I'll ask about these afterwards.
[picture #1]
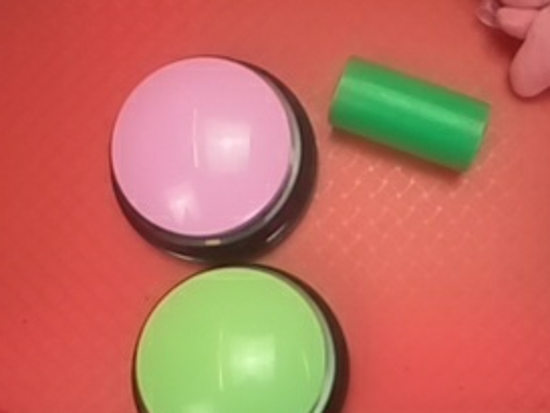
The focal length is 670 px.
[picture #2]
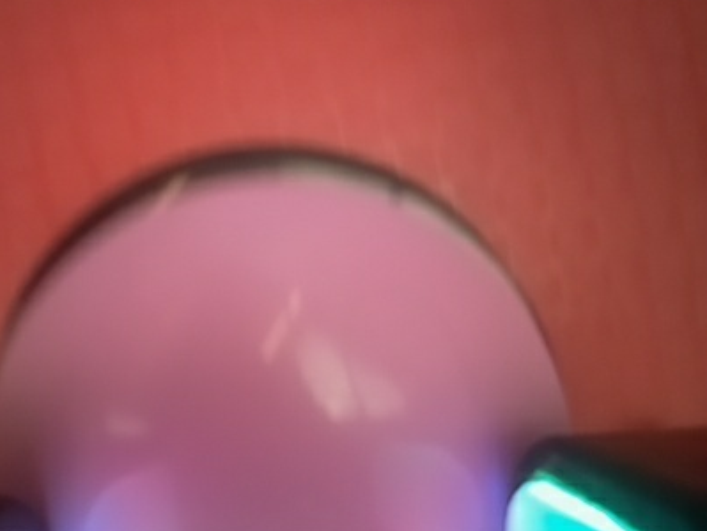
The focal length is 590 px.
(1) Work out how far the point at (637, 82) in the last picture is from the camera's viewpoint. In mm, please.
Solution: 105 mm
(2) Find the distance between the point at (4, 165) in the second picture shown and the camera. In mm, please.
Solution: 88 mm
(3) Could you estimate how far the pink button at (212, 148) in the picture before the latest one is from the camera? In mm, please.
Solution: 262 mm
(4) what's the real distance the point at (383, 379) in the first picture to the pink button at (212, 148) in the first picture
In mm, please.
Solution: 116 mm
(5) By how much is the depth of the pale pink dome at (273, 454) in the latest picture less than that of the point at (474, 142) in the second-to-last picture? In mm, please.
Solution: 190 mm
